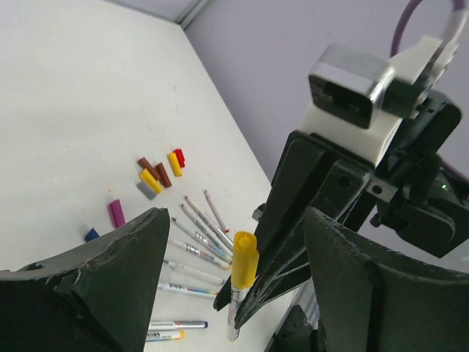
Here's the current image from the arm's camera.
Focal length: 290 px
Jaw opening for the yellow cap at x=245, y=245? Approx. 0.5 inches
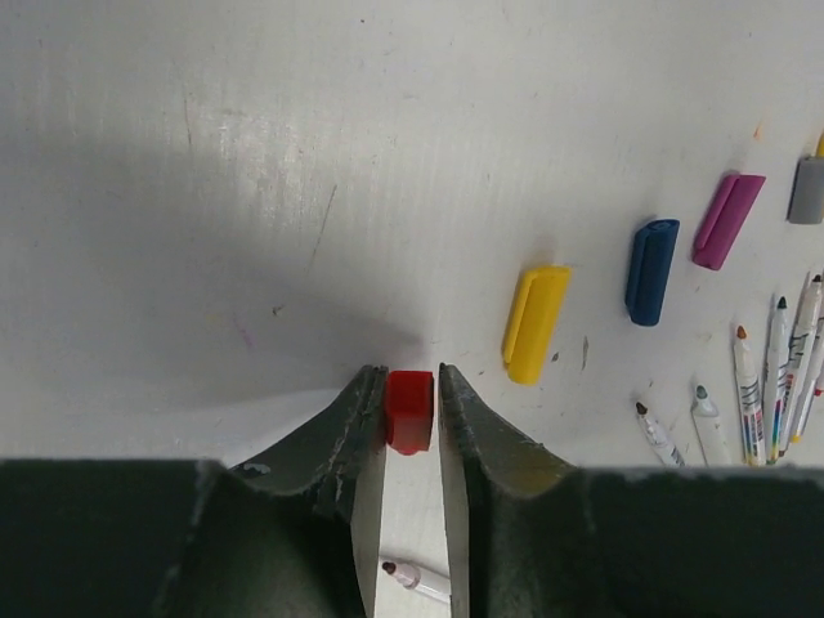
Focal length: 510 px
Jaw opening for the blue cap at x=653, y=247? Approx. 0.6 inches
